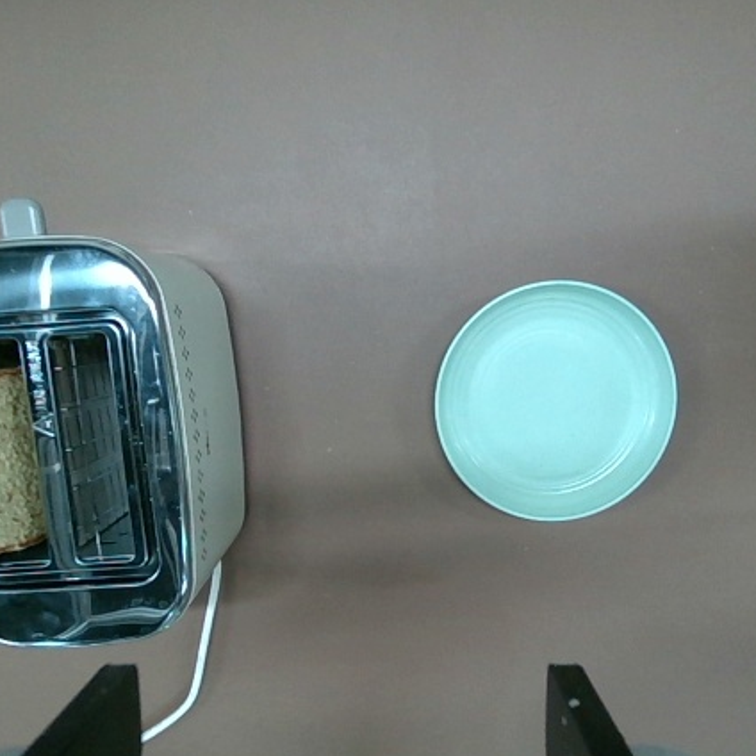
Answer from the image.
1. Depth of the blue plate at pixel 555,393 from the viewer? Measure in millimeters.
583 millimeters.
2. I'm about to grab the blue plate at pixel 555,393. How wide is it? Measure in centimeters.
19.9 centimeters.
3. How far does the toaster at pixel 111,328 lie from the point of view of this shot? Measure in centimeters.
39.8 centimeters.
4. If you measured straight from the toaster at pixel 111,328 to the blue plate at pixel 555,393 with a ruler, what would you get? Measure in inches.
14.0 inches.
